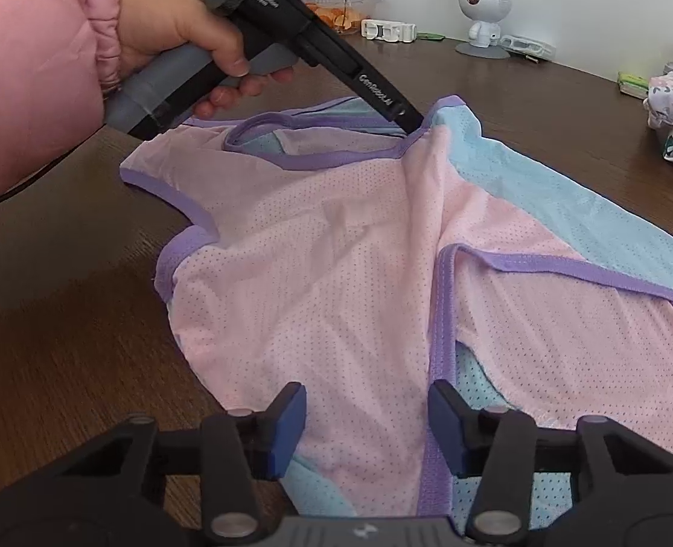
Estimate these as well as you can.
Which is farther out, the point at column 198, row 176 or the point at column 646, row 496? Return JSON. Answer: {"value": "point at column 198, row 176"}
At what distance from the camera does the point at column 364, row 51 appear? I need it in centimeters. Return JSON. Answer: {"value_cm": 62.2}
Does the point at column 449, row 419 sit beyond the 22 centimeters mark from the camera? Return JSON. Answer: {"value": false}
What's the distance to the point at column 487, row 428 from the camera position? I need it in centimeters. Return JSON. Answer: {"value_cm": 9.5}
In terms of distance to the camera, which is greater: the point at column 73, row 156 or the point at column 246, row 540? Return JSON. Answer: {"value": "point at column 73, row 156"}
